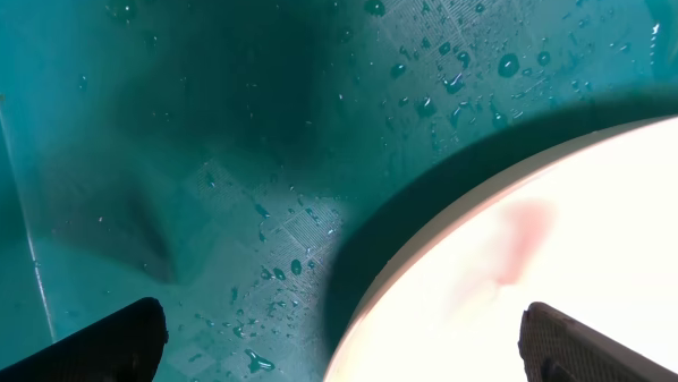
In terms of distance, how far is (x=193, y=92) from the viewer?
85mm

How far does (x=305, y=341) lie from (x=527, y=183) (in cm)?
8.0

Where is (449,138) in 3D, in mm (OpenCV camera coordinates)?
(27, -13, 90)

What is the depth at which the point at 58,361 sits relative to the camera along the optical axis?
0.206 ft

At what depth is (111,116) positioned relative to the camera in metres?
0.087

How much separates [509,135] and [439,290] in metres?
0.045

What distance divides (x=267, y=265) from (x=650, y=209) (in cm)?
10.1

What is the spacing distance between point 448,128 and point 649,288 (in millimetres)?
78

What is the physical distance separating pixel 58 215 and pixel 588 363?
128 mm

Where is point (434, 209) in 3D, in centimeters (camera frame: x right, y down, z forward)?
(2.5, 0.5, 9.8)

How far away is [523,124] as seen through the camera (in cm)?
8.9

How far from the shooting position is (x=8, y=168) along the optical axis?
91mm

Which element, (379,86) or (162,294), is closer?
(379,86)

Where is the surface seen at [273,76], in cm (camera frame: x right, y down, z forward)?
(-1.5, -2.6, 8.4)

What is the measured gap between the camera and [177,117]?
0.087 metres

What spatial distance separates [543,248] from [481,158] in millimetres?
30

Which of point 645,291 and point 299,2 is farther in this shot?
point 645,291

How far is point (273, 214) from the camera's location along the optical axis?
98 millimetres

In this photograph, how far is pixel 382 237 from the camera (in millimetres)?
101

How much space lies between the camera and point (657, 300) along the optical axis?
0.106 m

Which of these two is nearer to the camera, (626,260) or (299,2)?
(299,2)
